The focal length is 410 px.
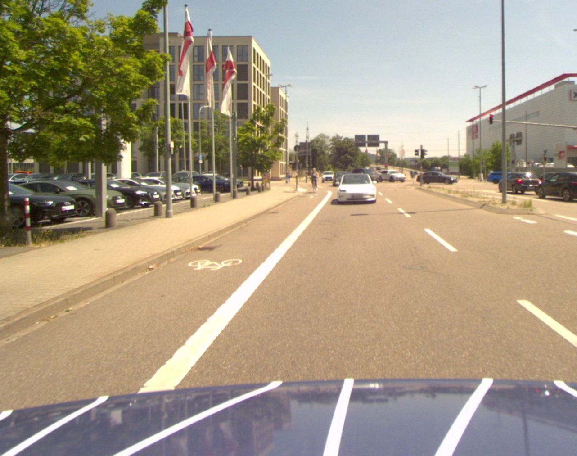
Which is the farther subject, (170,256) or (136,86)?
(136,86)

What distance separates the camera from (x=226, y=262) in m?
8.30

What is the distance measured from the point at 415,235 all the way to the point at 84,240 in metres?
7.84

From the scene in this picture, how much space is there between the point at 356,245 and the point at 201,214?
792 cm

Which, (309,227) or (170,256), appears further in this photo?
(309,227)

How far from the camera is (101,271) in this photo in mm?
7389

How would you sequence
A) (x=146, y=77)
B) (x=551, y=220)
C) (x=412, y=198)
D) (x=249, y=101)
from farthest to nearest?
(x=249, y=101) → (x=412, y=198) → (x=551, y=220) → (x=146, y=77)

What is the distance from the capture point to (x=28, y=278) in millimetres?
7124

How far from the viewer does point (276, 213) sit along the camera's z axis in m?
17.3

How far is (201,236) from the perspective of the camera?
11.0 meters

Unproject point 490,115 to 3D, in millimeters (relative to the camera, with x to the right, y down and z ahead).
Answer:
(16896, -9248, 31038)

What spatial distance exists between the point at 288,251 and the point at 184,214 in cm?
790

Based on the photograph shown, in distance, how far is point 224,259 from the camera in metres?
8.55

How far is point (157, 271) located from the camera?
7.81 metres

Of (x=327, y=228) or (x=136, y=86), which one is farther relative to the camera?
(x=327, y=228)

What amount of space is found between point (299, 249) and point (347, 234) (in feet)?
7.07

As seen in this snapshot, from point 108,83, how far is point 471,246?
927 cm

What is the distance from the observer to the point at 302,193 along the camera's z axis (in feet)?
95.4

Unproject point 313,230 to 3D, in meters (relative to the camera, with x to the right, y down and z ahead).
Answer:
(0.83, 0.05, 11.98)

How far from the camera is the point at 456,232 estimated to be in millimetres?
10328

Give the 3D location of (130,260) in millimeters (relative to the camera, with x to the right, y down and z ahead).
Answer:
(-2815, 539, 8249)

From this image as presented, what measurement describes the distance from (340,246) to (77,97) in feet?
23.3

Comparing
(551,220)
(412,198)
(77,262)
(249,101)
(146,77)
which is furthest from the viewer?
(249,101)
